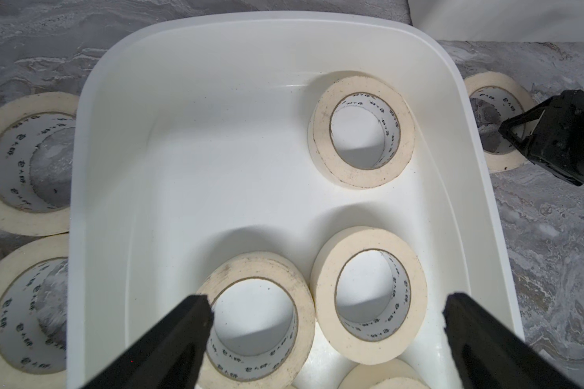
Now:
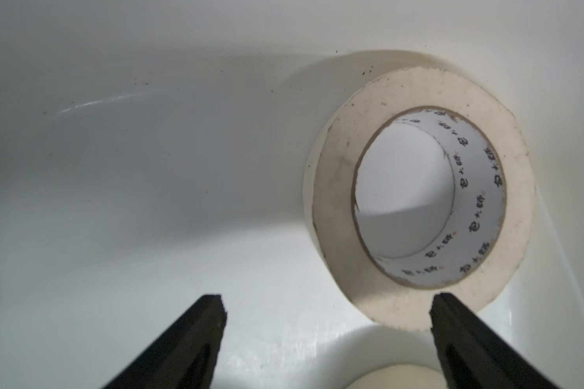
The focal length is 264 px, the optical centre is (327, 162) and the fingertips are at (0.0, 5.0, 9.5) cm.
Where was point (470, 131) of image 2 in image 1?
[382, 103]
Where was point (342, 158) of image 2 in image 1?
[324, 113]
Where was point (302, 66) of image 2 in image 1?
[306, 79]
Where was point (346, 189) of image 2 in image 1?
[327, 125]
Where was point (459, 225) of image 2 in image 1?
[385, 152]
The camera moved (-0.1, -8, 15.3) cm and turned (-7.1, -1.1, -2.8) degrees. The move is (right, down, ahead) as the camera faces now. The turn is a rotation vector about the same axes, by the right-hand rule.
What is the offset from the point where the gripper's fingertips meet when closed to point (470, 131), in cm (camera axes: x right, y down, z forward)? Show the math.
In image 1: (382, 103)
Lens distortion: small
With the camera's turn undone = (382, 103) rotated by (7.1, 1.1, 2.8) degrees = (393, 70)
Disparity in x = 393 - 470 = -77 px
Pixels from centre = 393 - 327 = 66 px
Depth = (focal length * move right - pixels from centre * move ahead) / disparity = (264 * (-0.1) - 66 * 15.3) / (-77) = (-26.4 - 1009.8) / (-77) = -1036.2 / (-77) = 13.5 cm
Right of the camera = (x - centre x) * depth / focal length = (470 - 327) * 13.5 / 264 = 7.3 cm
Down from the camera = (y - centre y) * depth / focal length = (131 - 162) * 13.5 / 264 = -1.6 cm
Offset = (right, down, depth) - fingertips = (7.3, -1.6, 13.5) - (0.0, 5.0, 9.5) = (7.3, -6.6, 4.0) cm
Between the fingers? no
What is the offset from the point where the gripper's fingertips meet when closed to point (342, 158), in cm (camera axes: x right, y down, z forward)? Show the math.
In image 1: (324, 113)
Lens distortion: small, but non-square pixels can throw off triangulation
Estimated depth: about 11.5 cm
Right of the camera = (x - centre x) * depth / focal length = (342 - 327) * 11.5 / 264 = 0.7 cm
Down from the camera = (y - centre y) * depth / focal length = (158 - 162) * 11.5 / 264 = -0.2 cm
Offset = (right, down, depth) - fingertips = (0.7, -0.2, 11.5) - (0.0, 5.0, 9.5) = (0.7, -5.2, 2.0) cm
Between the fingers? no
